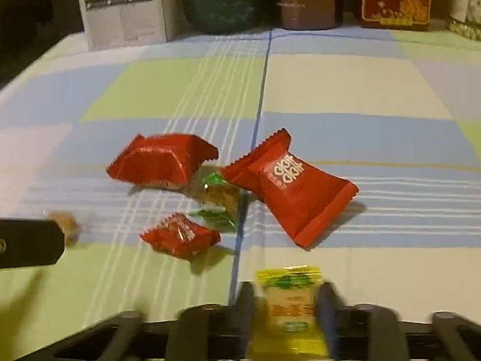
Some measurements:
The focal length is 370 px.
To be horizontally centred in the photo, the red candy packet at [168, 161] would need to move right.
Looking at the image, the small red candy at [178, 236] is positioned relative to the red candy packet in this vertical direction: down.
